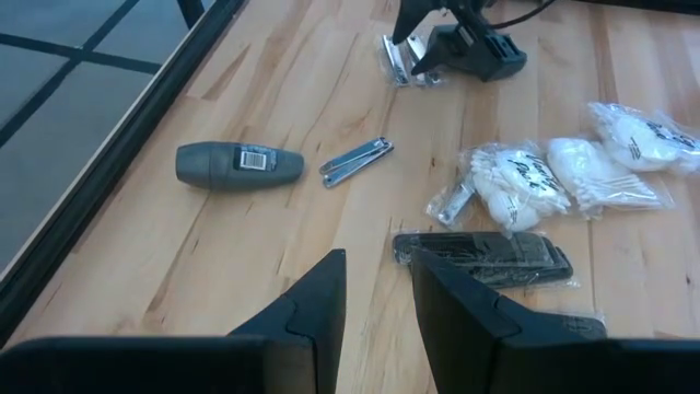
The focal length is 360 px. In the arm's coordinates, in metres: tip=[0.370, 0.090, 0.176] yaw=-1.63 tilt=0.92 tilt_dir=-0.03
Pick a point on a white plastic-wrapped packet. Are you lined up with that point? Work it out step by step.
White plastic-wrapped packet: pixel (648, 143)
Going straight down, the gripper lands at: (378, 359)
Error right in the picture ≈ 0.253 m
Error up in the picture ≈ 0.171 m
Picture right, in the arm's axes = (cos(yaw), sin(yaw)) = (cos(-1.63), sin(-1.63)) = (-0.059, -0.998)
Picture up, in the arm's axes = (-sin(yaw), cos(yaw)) = (0.998, -0.059)
Move = error right × picture right + error up × picture up = 0.253 × (-0.059, -0.998) + 0.171 × (0.998, -0.059) = (0.156, -0.263) m
New position = tip + move = (0.370, 0.090) + (0.156, -0.263) = (0.526, -0.173) m
Distance to move = √(0.156² + (-0.263)²) = 0.306 m
Lined up (within 0.02 m)? 0.306 ≥ 0.02, so no
